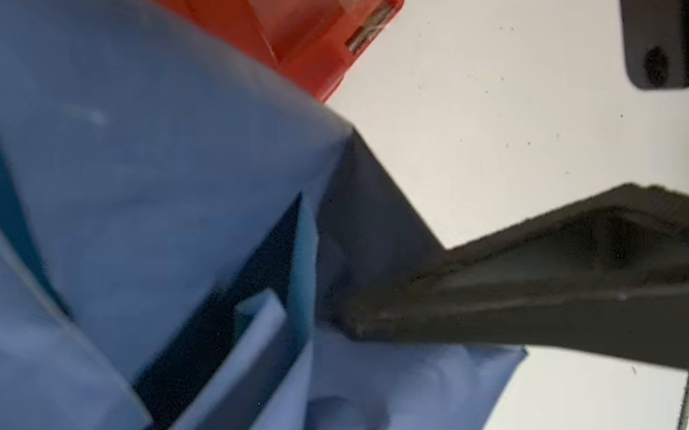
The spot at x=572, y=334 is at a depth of 105 mm.
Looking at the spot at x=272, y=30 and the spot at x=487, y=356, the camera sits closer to the spot at x=487, y=356.
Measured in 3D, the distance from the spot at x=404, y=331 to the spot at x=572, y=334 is 28 mm.
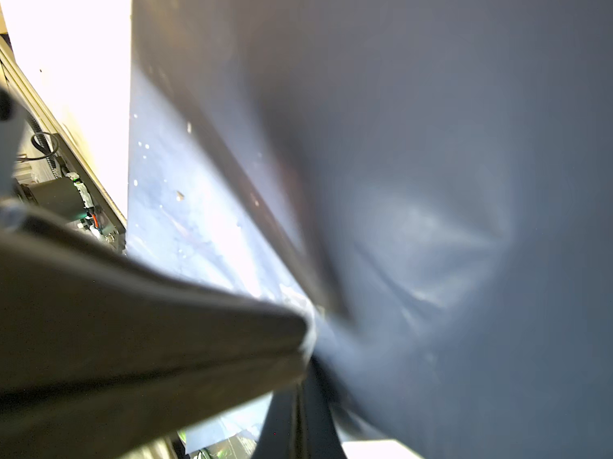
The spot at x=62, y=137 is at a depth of 391 mm.
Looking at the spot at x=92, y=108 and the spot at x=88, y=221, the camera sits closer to the spot at x=92, y=108.
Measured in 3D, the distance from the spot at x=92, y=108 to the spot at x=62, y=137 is 183 mm.
